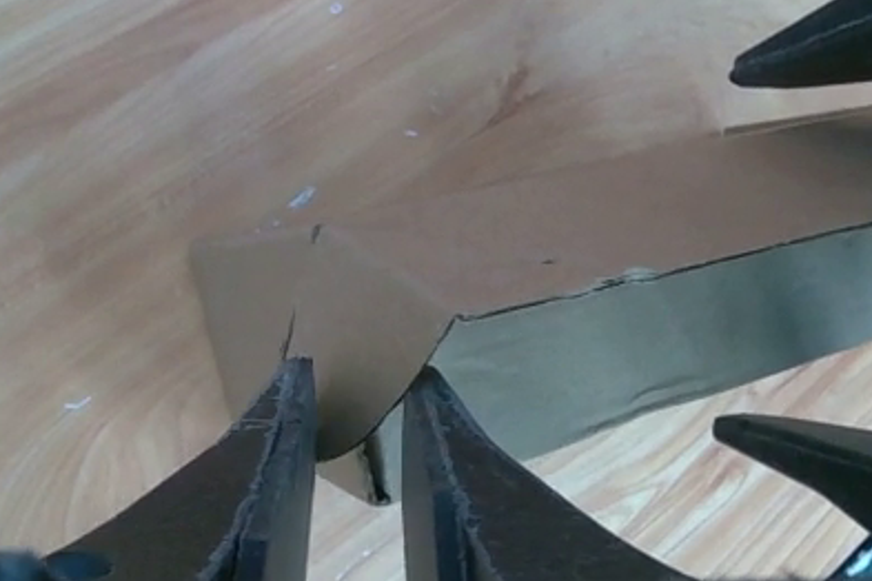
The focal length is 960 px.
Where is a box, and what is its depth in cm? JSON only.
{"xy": [697, 249], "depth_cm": 16.6}
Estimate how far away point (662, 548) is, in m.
0.306
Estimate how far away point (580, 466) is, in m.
0.295
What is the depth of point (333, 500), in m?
0.265
